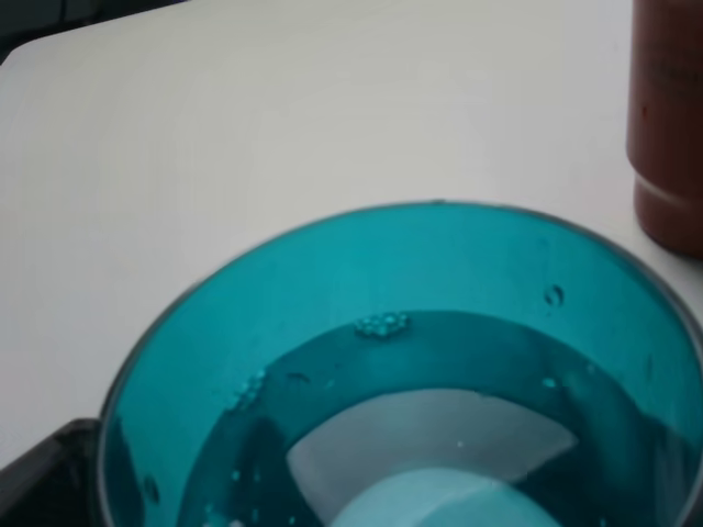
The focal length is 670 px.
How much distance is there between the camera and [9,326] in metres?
0.243

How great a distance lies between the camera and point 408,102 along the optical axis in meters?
0.304

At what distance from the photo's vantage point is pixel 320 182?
0.269 metres

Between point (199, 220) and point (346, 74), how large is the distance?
0.120 m

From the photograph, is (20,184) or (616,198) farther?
(20,184)

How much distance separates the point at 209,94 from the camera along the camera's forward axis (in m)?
0.355

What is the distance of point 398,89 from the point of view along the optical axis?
1.036ft

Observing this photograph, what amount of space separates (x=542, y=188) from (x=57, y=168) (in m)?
0.229

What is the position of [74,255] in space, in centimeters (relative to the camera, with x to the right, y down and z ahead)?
(-11.2, -0.4, 27.0)

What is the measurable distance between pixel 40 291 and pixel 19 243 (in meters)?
0.041

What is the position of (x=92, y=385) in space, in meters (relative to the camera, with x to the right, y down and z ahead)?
(-0.082, 0.038, 0.212)

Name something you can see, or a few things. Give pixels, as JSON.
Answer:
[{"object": "cup", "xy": [331, 286]}]

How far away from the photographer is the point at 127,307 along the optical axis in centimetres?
23.7

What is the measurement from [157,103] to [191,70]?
35mm

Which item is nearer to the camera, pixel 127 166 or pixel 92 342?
pixel 92 342

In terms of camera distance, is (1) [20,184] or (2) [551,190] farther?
(1) [20,184]

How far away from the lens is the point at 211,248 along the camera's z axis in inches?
9.93

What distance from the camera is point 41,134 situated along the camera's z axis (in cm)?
36.0
